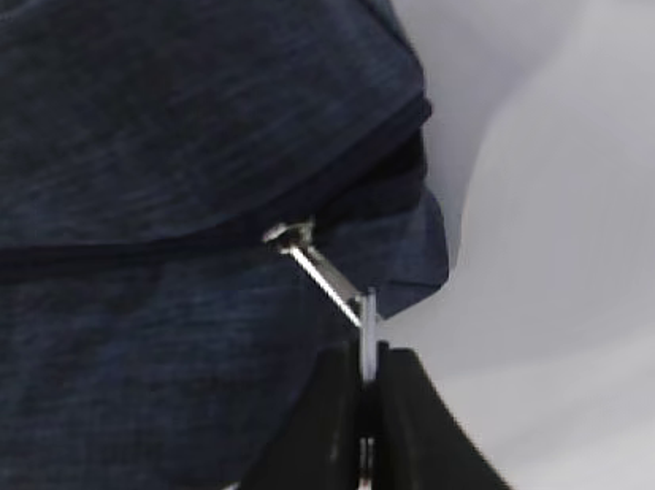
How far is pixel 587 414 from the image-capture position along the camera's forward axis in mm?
268

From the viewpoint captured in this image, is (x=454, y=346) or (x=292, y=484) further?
(x=454, y=346)

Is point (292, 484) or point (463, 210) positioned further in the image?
point (463, 210)

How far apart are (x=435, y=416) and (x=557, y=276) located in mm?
194

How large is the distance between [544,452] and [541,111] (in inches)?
4.81

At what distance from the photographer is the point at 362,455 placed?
103mm

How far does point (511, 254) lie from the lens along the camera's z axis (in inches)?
11.01

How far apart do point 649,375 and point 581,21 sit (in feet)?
0.42

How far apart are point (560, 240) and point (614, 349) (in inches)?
1.66

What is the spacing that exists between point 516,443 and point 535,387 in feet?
0.07

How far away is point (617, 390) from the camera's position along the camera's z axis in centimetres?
26.5

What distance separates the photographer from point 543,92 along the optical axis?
0.922 ft

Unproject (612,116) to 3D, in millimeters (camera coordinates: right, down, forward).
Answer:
(102, -46, 272)

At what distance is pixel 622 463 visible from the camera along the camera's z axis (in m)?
0.26

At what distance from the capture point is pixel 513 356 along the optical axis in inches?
10.92

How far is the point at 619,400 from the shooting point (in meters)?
0.27

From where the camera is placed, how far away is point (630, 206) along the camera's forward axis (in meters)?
0.27

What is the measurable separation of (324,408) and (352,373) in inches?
0.42

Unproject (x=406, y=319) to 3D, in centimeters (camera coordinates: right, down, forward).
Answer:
(3.0, 2.8, 28.9)

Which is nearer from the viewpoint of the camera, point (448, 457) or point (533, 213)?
point (448, 457)

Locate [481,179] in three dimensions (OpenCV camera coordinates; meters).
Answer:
(0.057, -0.024, 0.285)
